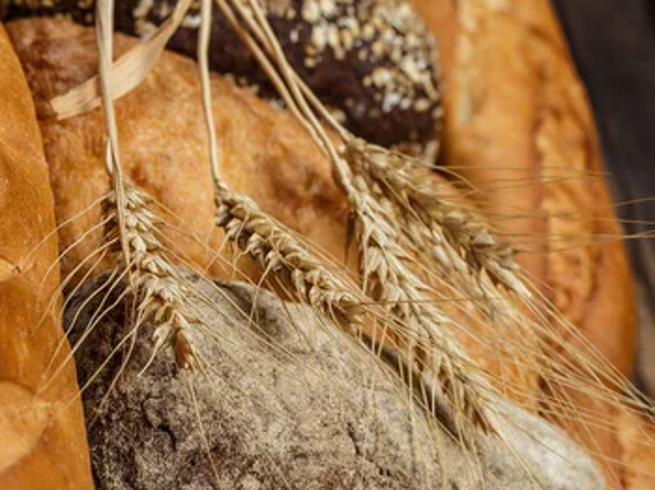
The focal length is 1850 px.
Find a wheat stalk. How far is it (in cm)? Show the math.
Location: (414, 309)
Edge pixels: (349, 187), (481, 429)
Size in pixels = √((481 − 349)² + (429 − 187)²) = 276 px
Real size ≈ 9.4 cm
Depth = focal length × real size / size in pixels = 1850 × 9.4 / 276 = 63.0 cm
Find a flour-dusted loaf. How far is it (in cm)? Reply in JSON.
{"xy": [332, 459], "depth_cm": 62.7}
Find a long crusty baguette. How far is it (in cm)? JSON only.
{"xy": [508, 83], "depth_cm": 84.5}
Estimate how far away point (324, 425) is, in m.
0.626
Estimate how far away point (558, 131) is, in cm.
84.8
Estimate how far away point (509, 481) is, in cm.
64.9
